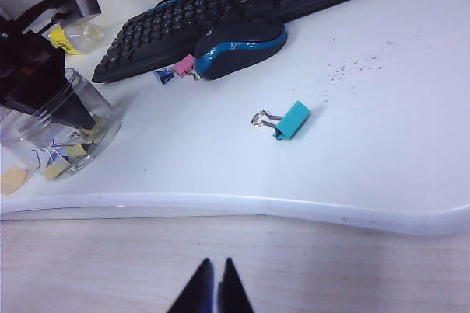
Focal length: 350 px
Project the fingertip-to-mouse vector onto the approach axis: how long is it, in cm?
25.4

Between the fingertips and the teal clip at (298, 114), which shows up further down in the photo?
The fingertips

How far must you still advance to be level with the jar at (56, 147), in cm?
21.6

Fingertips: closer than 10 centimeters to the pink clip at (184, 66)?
No

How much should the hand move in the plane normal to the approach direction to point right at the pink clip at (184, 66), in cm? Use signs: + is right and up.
-7.7, -7.1

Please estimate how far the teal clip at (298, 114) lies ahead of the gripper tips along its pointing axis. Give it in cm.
14.2

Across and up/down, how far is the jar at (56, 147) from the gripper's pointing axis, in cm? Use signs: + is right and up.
-18.6, -11.7

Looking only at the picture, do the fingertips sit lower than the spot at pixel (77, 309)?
No

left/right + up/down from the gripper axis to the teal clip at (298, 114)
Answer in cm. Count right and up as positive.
3.6, -3.5

